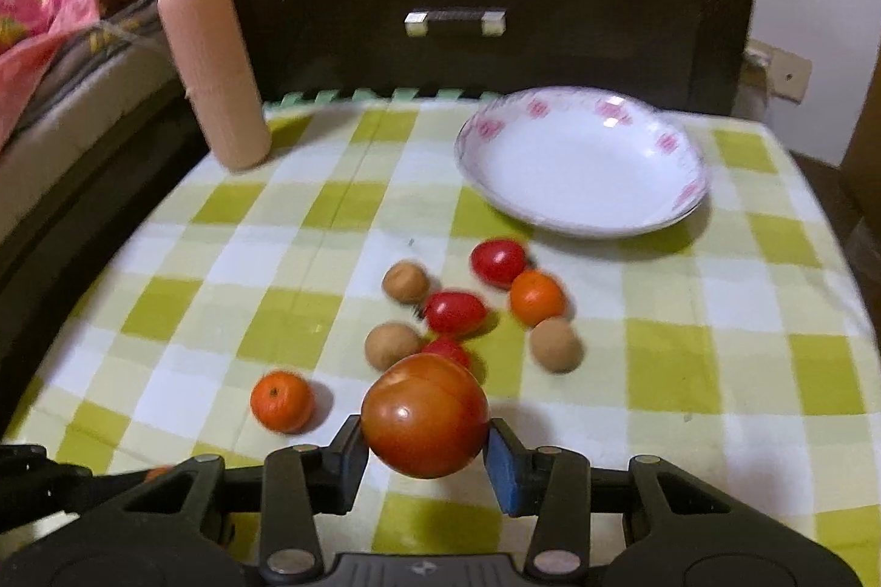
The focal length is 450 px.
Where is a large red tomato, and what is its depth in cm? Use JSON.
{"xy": [426, 425], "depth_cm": 12.5}
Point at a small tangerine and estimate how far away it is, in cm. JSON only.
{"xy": [281, 402], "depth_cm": 21.4}
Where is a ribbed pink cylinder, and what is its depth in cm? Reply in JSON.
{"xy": [213, 72], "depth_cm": 29.7}
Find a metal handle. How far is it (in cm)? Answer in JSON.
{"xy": [454, 22], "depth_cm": 34.5}
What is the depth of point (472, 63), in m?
0.391
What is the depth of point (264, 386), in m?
0.219
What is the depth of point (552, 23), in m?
0.334
